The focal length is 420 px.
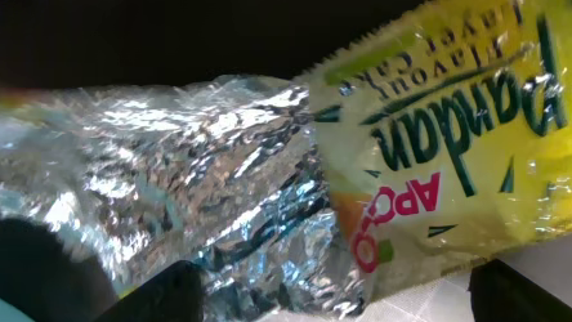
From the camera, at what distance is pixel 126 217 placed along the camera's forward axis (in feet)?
0.330

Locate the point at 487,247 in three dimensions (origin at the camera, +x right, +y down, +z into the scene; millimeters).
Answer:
(42, 18, 84)

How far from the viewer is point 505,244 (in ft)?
0.272

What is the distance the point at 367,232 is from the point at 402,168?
0.015 m

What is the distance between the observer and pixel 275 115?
8.8 cm

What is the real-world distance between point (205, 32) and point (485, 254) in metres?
0.078

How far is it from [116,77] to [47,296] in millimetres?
62

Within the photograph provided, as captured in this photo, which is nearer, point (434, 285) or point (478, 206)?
point (478, 206)

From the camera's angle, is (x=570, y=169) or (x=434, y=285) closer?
(x=570, y=169)

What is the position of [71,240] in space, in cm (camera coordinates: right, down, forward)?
(-5.2, 1.9, 11.0)

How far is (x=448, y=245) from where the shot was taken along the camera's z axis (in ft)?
0.279

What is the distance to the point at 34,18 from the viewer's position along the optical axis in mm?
100

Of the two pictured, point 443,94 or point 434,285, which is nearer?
point 443,94

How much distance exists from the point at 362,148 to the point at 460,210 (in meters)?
0.024

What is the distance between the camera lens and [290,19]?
9.1 cm

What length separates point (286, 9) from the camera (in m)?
0.091

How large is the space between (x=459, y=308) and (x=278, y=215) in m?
0.053

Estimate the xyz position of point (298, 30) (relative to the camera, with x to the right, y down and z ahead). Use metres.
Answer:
(0.003, -0.029, 0.092)

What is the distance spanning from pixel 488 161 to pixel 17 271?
0.391 feet

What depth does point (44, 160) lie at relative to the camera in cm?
10.5

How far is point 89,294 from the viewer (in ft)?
0.382
